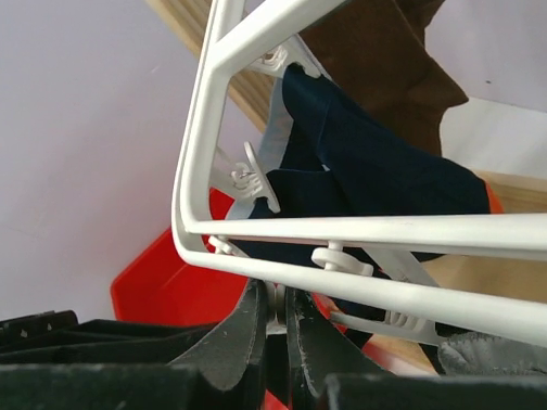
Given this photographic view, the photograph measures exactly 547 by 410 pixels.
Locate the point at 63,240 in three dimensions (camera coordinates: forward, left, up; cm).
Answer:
(69.0, 33.6, -5.7)

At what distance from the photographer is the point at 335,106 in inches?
8.97

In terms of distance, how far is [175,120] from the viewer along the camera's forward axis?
72.2cm

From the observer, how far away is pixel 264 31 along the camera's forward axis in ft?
0.58

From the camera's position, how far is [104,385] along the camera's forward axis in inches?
1.34

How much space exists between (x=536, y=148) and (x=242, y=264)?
51.4 centimetres

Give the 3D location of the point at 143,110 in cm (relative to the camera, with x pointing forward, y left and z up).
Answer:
(68.7, 20.4, 14.9)

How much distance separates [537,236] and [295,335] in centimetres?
5.2

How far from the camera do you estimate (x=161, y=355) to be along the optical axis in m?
0.17

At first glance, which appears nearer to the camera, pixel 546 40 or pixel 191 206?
pixel 191 206

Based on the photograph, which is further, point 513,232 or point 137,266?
point 137,266

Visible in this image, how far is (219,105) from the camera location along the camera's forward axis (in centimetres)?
21.3

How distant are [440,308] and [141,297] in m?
0.73

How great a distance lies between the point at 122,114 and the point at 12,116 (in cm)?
14.5

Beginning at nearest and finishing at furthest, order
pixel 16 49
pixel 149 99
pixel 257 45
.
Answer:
pixel 257 45, pixel 16 49, pixel 149 99

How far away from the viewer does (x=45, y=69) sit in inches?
23.25

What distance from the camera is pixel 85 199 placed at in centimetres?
68.6

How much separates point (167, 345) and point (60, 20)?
55.5 cm

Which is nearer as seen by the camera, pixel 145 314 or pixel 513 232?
pixel 513 232

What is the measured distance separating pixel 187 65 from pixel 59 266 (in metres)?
0.39

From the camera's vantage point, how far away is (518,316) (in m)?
0.08

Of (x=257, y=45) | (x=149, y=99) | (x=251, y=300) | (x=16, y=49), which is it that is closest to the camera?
(x=251, y=300)

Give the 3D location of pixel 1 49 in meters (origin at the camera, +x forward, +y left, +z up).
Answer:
(0.556, 0.343, 0.196)
